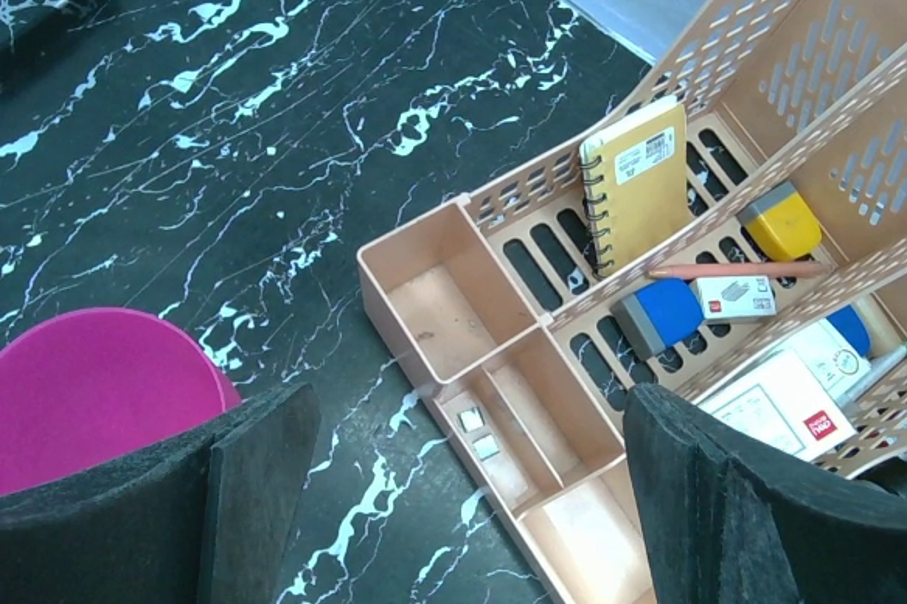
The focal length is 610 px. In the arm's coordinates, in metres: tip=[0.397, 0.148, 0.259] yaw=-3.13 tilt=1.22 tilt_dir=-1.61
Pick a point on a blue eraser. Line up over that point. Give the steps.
Blue eraser: pixel (657, 315)
Spot straight below the gripper: (421, 480)
Offset right in the image: about 0.149 m
Offset up in the image: about 0.104 m
Image right, in the arm's axes = (cos(yaw), sin(yaw)) = (cos(-3.13), sin(-3.13)) = (-1.000, -0.012)
Image up, in the arm's axes = (-sin(yaw), cos(yaw)) = (0.012, -1.000)
Move = offset right * image right + offset up * image up = 0.149 * (-1.000, -0.012) + 0.104 * (0.012, -1.000) = (-0.148, -0.106) m
New position = tip + move = (0.397, 0.148) + (-0.148, -0.106) = (0.249, 0.042) m
Distance to move = sqrt((-0.148)^2 + (-0.106)^2) = 0.182 m
Already lined up (within 0.02 m)? 0.182 >= 0.02, so no
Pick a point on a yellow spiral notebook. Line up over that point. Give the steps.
Yellow spiral notebook: pixel (632, 163)
Spot straight below the gripper: (421, 480)
Offset right in the image: about 0.120 m
Offset up in the image: about 0.185 m
Image right, in the arm's axes = (cos(yaw), sin(yaw)) = (cos(-3.13), sin(-3.13)) = (-1.000, -0.012)
Image up, in the arm's axes = (-sin(yaw), cos(yaw)) = (0.012, -1.000)
Move = offset right * image right + offset up * image up = 0.120 * (-1.000, -0.012) + 0.185 * (0.012, -1.000) = (-0.118, -0.186) m
New position = tip + move = (0.397, 0.148) + (-0.118, -0.186) = (0.279, -0.038) m
Distance to move = sqrt((-0.118)^2 + (-0.186)^2) = 0.220 m
Already lined up (within 0.02 m)? 0.220 >= 0.02, so no
